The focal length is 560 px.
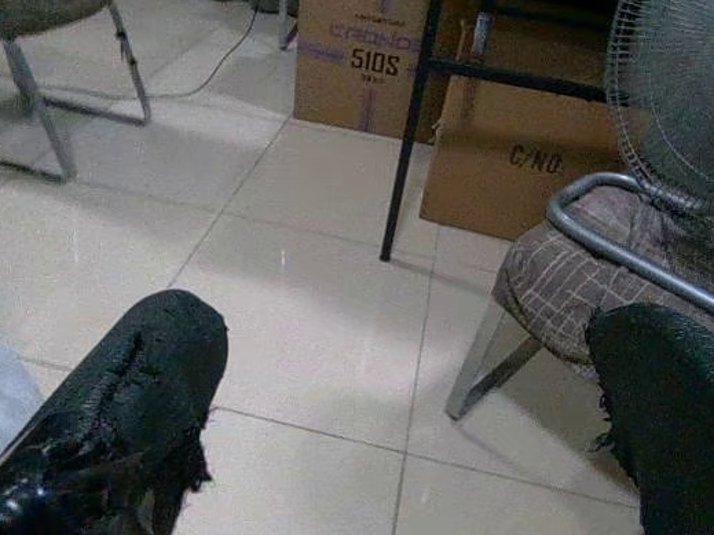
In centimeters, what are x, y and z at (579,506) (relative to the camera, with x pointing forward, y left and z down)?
(89.1, -35.9, 38.5)

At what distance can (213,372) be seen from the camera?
9.5 centimetres

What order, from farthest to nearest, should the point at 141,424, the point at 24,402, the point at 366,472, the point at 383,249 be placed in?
the point at 383,249, the point at 366,472, the point at 24,402, the point at 141,424

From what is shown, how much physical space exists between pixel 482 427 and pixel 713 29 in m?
0.69

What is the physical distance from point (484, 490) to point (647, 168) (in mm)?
553

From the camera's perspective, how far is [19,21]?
3.883ft

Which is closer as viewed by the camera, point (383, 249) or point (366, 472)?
point (366, 472)

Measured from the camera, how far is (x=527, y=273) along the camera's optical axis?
0.72 m

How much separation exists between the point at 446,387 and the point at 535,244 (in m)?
0.41

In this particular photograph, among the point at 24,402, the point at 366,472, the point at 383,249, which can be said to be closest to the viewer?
the point at 24,402

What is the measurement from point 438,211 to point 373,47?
1.779ft

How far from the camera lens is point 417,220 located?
1.44 m

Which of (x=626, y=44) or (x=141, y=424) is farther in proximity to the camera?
(x=626, y=44)

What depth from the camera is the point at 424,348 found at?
111.5cm

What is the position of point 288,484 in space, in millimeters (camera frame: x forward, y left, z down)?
(869, 106, 338)

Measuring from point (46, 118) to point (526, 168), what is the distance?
3.699ft

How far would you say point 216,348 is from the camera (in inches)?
3.75

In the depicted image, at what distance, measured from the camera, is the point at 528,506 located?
882mm

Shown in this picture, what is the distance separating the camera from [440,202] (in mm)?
1408

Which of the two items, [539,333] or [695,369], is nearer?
[695,369]

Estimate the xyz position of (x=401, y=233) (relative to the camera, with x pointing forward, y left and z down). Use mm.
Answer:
(1395, -111, -85)

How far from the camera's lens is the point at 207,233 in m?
1.31

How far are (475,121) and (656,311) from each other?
4.032ft
